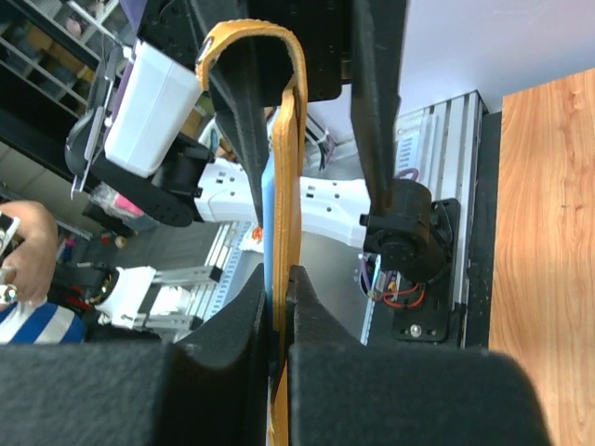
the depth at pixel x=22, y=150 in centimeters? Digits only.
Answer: 362.4
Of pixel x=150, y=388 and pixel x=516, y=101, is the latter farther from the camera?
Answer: yes
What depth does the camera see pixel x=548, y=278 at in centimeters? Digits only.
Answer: 41.8
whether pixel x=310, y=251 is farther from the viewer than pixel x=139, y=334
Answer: no
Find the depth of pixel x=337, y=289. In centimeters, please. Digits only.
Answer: 60.6
